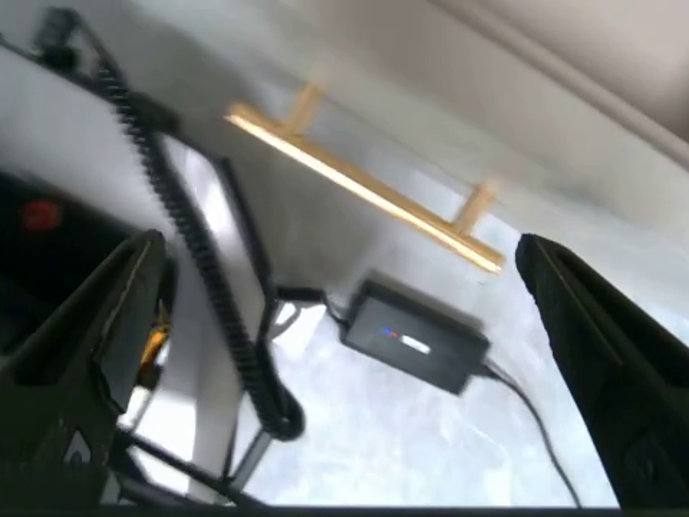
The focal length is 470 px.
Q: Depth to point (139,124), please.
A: About 39.2 centimeters.
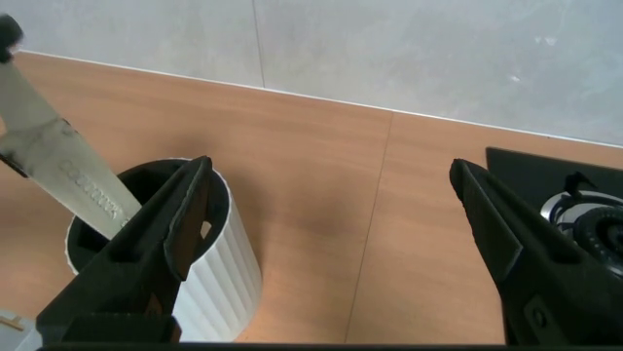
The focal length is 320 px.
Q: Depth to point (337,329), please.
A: About 42.4 centimeters.
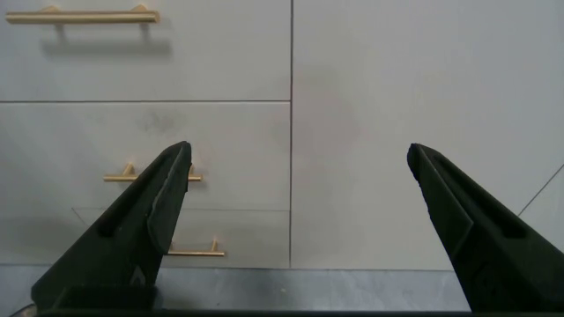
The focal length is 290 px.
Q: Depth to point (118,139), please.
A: About 43.8 centimeters.
